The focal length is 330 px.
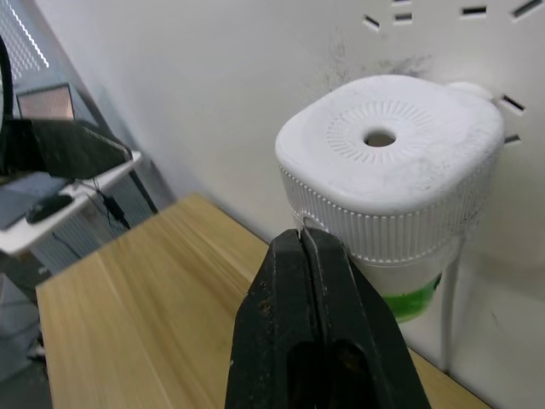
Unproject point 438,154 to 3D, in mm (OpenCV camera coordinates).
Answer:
(39, -12, 77)

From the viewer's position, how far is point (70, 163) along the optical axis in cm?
15.3

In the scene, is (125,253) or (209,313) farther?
(125,253)

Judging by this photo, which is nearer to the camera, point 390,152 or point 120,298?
point 390,152

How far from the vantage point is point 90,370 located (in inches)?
16.34

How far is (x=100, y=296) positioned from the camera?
516 millimetres

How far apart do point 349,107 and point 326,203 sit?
0.122ft

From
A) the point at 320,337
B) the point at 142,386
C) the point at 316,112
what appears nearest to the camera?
the point at 320,337

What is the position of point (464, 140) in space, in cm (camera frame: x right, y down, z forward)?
(4.5, -1.6, 7.8)

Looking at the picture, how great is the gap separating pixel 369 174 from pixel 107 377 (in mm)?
444

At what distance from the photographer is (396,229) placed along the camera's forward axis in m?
0.076

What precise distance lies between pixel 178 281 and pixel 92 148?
0.373 m

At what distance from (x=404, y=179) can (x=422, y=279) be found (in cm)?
3.3

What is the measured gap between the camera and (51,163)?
6.21 inches

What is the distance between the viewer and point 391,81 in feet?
0.344

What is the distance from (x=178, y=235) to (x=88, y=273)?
0.545 feet

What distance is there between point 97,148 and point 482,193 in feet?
0.487

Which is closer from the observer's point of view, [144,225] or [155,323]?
[155,323]

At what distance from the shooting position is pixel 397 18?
0.123 metres

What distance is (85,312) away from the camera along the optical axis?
0.498 metres

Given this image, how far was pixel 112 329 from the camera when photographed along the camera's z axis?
456 mm

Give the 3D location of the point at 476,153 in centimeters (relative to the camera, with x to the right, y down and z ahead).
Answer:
(4.6, -1.2, 7.5)

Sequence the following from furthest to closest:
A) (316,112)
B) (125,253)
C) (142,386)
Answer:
(125,253)
(142,386)
(316,112)
